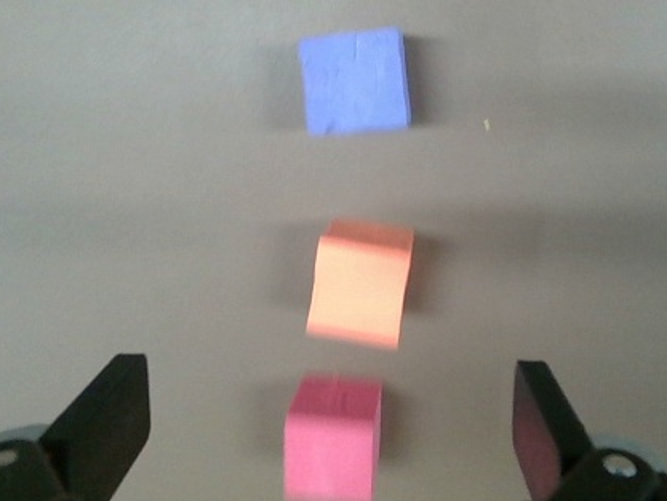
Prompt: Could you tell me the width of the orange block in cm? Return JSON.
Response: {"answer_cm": 5.7}

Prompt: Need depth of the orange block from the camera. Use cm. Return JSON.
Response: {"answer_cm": 38.4}

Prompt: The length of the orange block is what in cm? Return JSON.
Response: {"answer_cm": 8.1}

